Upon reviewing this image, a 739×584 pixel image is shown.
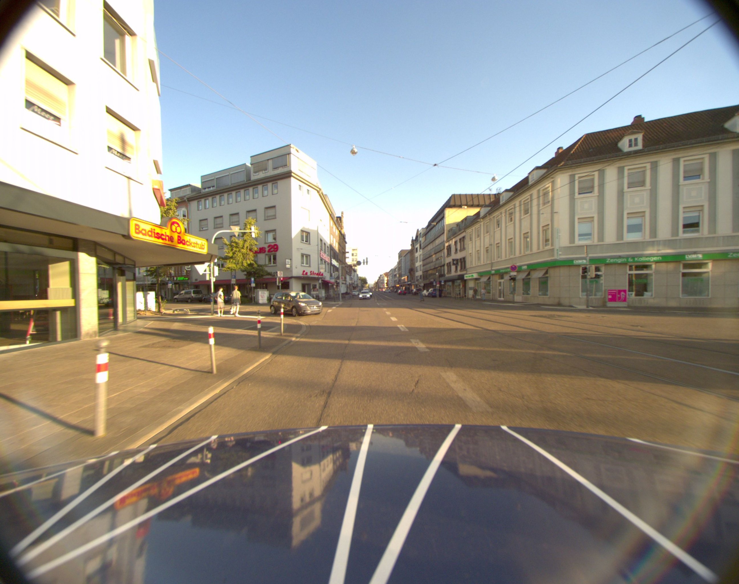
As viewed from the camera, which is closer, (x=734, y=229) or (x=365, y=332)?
(x=365, y=332)

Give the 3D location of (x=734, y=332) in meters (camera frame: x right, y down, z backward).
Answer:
(12.12, 1.25, -8.64)

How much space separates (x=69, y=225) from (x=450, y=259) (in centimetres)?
5018

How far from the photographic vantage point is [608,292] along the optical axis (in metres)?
19.8

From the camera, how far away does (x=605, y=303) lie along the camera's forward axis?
65.8 feet

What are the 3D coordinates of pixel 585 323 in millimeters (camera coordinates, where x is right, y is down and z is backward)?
(9012, 1184, -10920)

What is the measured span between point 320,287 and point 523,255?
25.8 m

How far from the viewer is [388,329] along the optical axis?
10199 mm

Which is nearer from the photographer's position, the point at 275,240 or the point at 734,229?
the point at 734,229

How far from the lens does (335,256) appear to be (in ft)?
182

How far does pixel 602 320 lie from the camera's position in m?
11.8

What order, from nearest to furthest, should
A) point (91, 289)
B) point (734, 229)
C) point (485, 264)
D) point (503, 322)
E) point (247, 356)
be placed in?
point (247, 356)
point (91, 289)
point (503, 322)
point (734, 229)
point (485, 264)

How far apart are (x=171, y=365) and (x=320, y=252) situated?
34634 millimetres

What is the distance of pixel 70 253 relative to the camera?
6510 mm

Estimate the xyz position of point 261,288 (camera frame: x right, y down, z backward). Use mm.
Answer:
(-15070, -840, -35616)

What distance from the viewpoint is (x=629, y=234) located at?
1965cm

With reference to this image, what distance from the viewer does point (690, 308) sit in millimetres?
17428

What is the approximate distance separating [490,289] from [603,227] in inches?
635

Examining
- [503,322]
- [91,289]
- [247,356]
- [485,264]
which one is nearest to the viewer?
[247,356]

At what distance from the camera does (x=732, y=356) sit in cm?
566

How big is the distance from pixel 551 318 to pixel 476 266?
27033 millimetres

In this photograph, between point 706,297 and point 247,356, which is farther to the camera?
point 706,297

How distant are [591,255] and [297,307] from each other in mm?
22556
